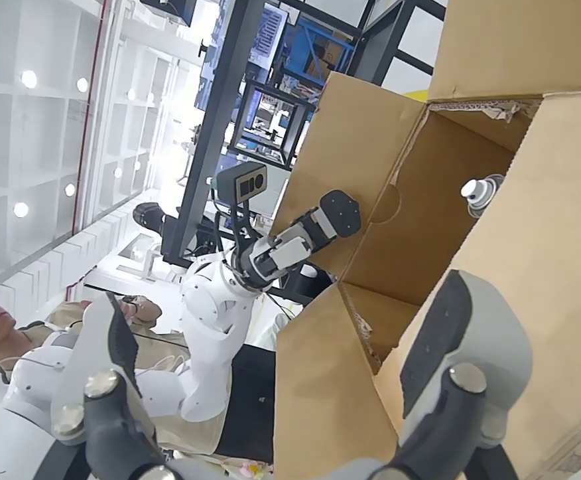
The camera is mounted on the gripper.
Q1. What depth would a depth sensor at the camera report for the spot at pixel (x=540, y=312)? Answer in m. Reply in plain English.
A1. 0.148 meters from the camera.

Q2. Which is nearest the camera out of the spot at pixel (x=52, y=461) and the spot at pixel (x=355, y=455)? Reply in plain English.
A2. The spot at pixel (x=52, y=461) sits closer.

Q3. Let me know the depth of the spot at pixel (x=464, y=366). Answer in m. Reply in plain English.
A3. About 0.067 meters.

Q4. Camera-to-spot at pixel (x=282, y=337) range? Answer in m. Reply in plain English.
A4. Close to 0.436 meters.

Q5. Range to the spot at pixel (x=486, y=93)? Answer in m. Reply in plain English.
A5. It's about 0.243 meters away.

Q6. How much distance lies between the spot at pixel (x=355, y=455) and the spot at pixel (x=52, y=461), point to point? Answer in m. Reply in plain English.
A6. Roughly 0.213 meters.

